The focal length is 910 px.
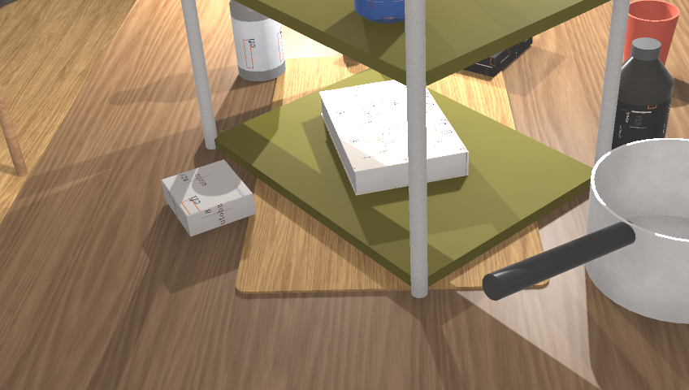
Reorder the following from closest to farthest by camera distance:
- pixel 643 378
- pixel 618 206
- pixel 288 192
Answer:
pixel 643 378, pixel 618 206, pixel 288 192

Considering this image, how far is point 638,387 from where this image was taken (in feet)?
2.52

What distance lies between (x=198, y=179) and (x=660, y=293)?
49.8 centimetres

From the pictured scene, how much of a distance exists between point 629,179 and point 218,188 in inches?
17.03

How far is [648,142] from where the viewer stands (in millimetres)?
909

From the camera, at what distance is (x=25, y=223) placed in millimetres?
1020

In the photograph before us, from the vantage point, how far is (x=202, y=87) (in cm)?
107.1

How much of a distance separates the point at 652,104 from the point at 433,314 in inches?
13.75

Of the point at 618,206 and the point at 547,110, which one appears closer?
the point at 618,206

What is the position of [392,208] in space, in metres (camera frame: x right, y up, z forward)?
(0.052, -0.014, 0.973)

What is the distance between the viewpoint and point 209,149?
1120 mm

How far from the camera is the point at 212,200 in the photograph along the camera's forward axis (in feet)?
3.22

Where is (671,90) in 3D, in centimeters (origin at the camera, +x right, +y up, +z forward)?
(35.5, 11.3, 99.0)

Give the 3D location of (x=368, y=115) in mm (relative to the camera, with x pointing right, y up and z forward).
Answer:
(28, 93, 1076)

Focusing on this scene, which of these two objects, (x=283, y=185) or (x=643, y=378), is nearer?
(x=643, y=378)

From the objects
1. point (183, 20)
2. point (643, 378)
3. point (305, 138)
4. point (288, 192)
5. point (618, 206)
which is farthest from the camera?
point (183, 20)

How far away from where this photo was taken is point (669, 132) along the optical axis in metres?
1.09

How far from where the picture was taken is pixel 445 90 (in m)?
1.21

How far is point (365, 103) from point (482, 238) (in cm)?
26.2

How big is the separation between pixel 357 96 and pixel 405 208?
0.20 m

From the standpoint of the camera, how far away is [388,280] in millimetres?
898

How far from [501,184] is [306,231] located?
0.721 feet
